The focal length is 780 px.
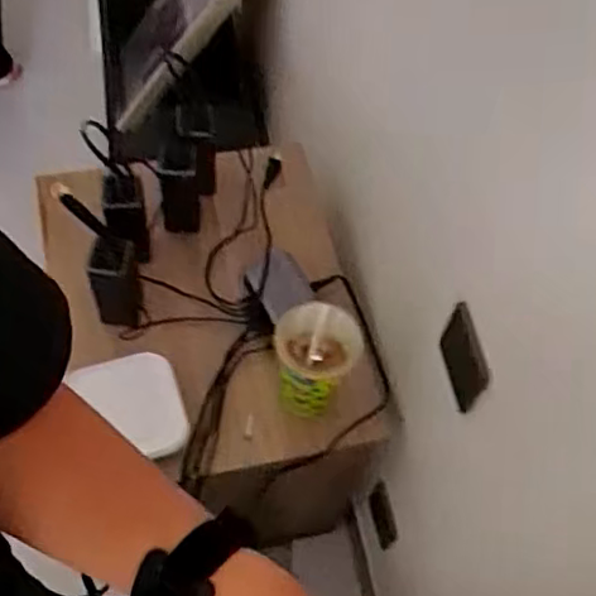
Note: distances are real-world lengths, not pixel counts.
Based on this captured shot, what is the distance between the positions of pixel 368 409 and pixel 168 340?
0.270 m

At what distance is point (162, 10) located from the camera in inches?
64.04

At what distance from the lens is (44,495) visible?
1.146 feet

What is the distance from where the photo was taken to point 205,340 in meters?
0.999

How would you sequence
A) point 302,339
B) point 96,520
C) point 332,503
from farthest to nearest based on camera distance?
point 332,503
point 302,339
point 96,520

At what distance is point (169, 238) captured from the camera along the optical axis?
105.7 centimetres

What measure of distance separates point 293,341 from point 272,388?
0.351ft

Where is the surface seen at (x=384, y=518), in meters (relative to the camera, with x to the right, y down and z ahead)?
(0.129, 0.329, 1.146)

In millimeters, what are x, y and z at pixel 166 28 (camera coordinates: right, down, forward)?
(-262, -534, 1610)

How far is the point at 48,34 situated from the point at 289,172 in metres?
0.688

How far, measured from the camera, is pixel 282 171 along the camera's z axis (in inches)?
43.84

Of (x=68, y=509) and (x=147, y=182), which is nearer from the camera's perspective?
(x=68, y=509)

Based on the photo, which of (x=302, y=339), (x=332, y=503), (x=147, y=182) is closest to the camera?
(x=302, y=339)

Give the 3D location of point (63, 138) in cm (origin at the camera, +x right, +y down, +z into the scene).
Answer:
(-46.5, -31.4, 159.3)

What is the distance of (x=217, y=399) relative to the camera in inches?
38.69

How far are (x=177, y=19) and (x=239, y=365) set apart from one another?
0.897 meters

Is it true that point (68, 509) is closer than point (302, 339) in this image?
Yes

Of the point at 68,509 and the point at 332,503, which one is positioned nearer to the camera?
the point at 68,509

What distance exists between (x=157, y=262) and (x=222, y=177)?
14.3cm

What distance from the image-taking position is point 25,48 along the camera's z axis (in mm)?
1558

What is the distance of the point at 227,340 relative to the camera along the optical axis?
99.6 cm

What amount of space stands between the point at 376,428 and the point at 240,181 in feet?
1.237

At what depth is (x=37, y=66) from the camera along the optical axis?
1.559 metres
